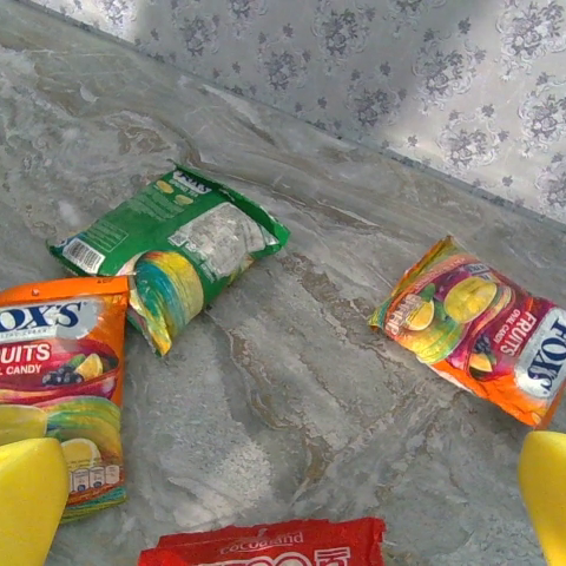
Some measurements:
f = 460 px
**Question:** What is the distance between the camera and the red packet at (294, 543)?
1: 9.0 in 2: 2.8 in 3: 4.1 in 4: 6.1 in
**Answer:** 1

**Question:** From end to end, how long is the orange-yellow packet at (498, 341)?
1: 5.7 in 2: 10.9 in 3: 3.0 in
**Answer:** 1

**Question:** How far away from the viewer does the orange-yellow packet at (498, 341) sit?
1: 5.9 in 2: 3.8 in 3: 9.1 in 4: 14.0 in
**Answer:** 4

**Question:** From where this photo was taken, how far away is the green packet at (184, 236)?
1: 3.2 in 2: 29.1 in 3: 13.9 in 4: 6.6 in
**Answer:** 3

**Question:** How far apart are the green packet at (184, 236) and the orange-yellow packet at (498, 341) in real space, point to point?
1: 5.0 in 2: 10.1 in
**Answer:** 2

